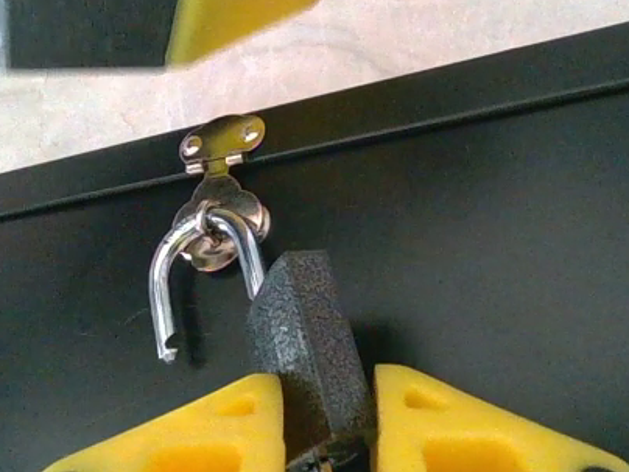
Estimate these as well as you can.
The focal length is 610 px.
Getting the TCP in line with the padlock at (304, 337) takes 4 millimeters left and 15 millimeters up.
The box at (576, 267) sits 46 millimeters from the gripper's fingertips.
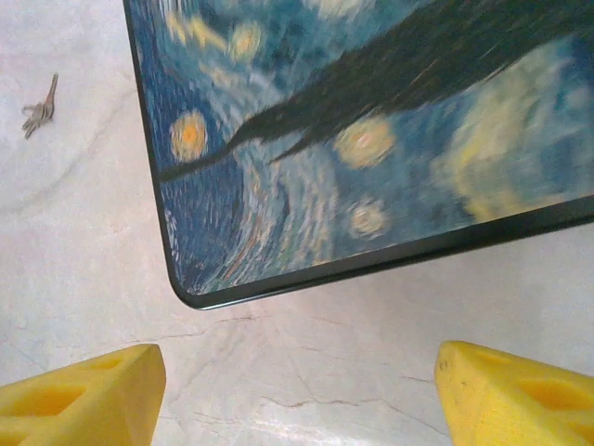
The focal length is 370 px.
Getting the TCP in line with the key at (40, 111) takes 226 millimeters left and 21 millimeters up.
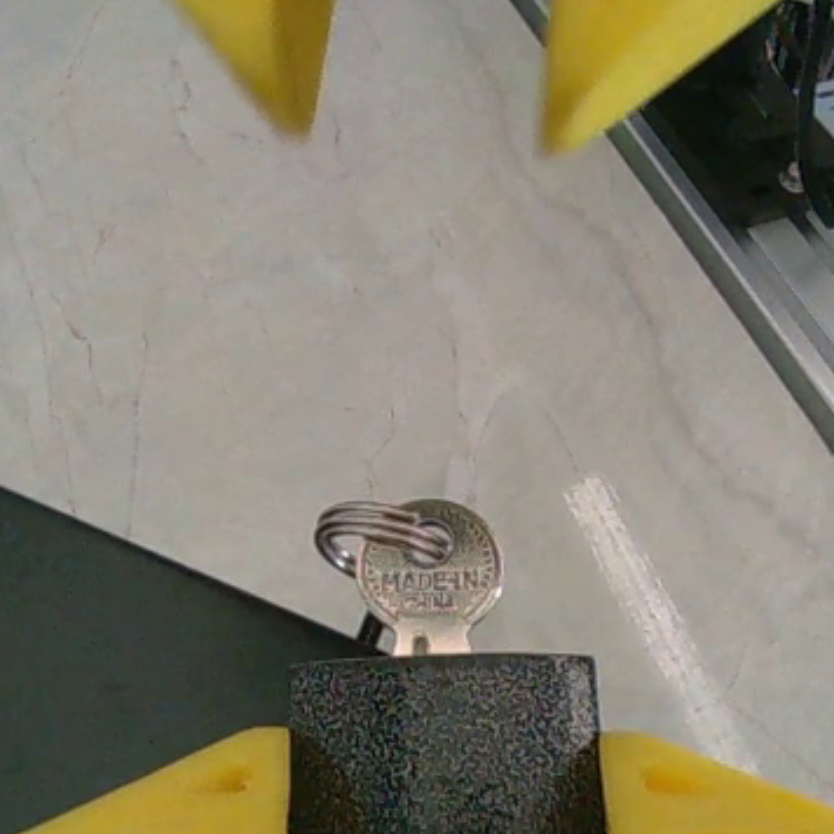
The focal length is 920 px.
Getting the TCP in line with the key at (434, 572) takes 2 millimeters left and 14 millimeters up.
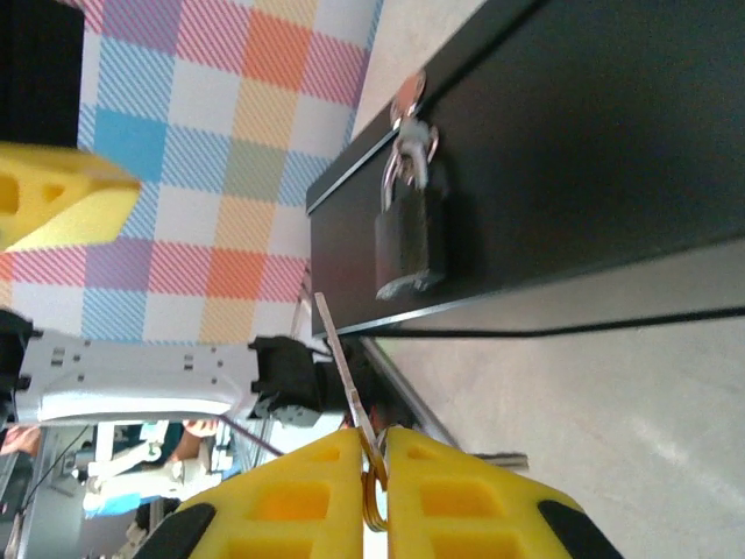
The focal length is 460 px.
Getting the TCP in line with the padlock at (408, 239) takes 11 millimeters right and 21 millimeters up.
